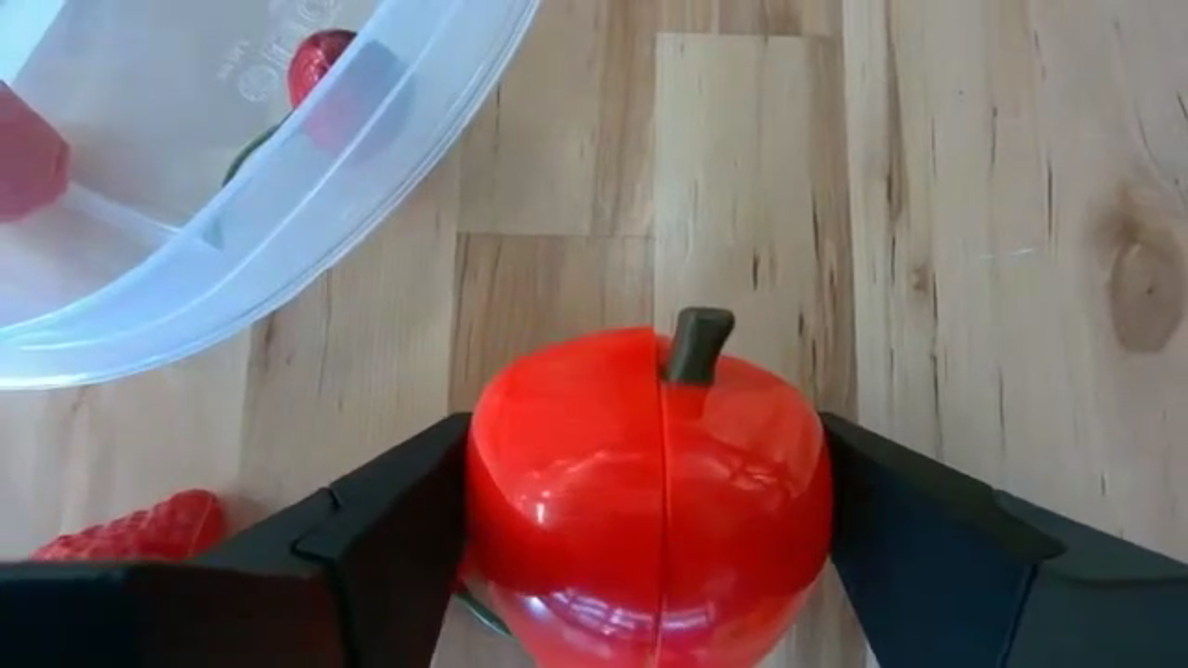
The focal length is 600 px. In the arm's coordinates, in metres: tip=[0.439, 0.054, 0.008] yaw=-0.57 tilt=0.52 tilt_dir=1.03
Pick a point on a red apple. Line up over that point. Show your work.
Red apple: at (648, 492)
Spot straight below the gripper: (654, 444)
Error right in the image ≈ -0.003 m
Error up in the image ≈ -0.006 m
Image right, in the arm's axes = (cos(yaw), sin(yaw)) = (cos(-0.57), sin(-0.57)) = (0.842, -0.540)
Image up, in the arm's axes = (-sin(yaw), cos(yaw)) = (0.540, 0.842)
Move = error right × image right + error up × image up = -0.003 × (0.842, -0.540) + (-0.006) × (0.540, 0.842) = (-0.006, -0.003) m
New position = tip + move = (0.439, 0.054) + (-0.006, -0.003) = (0.433, 0.051) m
Distance to move = √((-0.006)² + (-0.003)²) = 0.007 m
Lined up already (within 0.02 m)? 0.007 < 0.02, so yes
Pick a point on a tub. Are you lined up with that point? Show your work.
Tub: at (279, 205)
Spot straight below the gripper: (654, 444)
Error right in the image ≈ -0.055 m
Error up in the image ≈ 0.035 m
Image right, in the arm's axes = (cos(yaw), sin(yaw)) = (cos(-0.57), sin(-0.57)) = (0.842, -0.540)
Image up, in the arm's axes = (-sin(yaw), cos(yaw)) = (0.540, 0.842)
Move = error right × image right + error up × image up = -0.055 × (0.842, -0.540) + 0.035 × (0.540, 0.842) = (-0.027, 0.059) m
New position = tip + move = (0.439, 0.054) + (-0.027, 0.059) = (0.412, 0.113) m
Distance to move = √((-0.027)² + 0.059²) = 0.065 m
Lined up (within 0.02 m)? 0.065 ≥ 0.02, so no
